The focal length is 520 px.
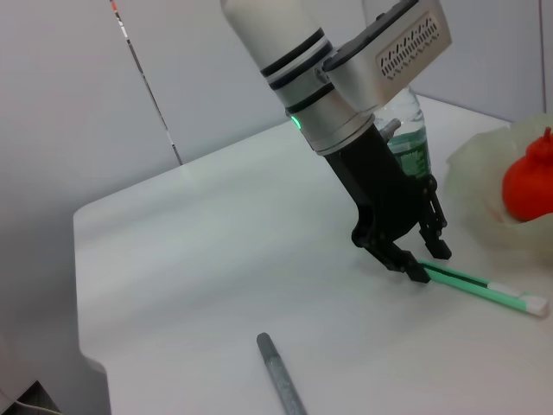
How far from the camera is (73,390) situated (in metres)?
1.016

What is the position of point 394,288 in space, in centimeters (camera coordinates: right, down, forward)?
(10.3, 7.3, 48.3)

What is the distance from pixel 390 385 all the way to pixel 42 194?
2.207ft

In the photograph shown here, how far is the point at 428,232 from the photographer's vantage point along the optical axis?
47.6 centimetres

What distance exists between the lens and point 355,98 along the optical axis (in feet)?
1.152

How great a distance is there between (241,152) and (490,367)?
0.587 m

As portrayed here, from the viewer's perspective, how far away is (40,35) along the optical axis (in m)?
0.761

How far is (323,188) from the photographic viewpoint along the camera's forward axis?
27.20 inches

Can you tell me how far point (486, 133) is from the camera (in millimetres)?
572

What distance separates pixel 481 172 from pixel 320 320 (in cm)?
24.1

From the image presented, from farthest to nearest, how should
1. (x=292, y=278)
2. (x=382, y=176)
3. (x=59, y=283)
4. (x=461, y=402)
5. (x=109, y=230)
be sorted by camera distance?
1. (x=59, y=283)
2. (x=109, y=230)
3. (x=292, y=278)
4. (x=382, y=176)
5. (x=461, y=402)

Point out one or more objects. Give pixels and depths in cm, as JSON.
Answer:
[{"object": "bottle", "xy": [408, 143], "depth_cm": 53.3}]

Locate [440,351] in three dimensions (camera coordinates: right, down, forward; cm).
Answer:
(12.2, 11.0, 40.6)

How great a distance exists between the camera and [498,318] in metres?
0.419

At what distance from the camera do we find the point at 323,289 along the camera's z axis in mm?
511

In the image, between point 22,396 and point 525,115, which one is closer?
point 525,115

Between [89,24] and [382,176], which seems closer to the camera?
[382,176]

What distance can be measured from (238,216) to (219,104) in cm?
29.0
